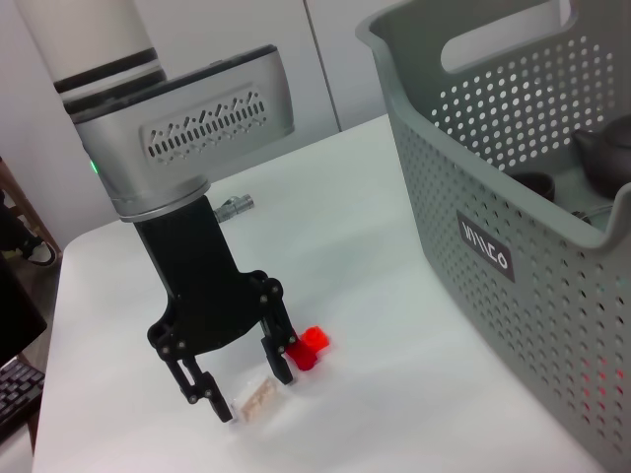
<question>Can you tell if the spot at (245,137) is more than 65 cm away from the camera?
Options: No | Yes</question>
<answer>No</answer>
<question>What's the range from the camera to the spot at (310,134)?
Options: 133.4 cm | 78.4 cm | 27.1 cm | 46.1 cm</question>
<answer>78.4 cm</answer>
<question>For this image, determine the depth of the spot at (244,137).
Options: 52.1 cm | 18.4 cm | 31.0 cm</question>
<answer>31.0 cm</answer>
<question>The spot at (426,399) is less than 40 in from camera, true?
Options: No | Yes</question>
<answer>Yes</answer>
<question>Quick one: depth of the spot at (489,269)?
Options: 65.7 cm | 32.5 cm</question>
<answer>32.5 cm</answer>
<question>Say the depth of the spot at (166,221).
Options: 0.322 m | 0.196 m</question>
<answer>0.322 m</answer>
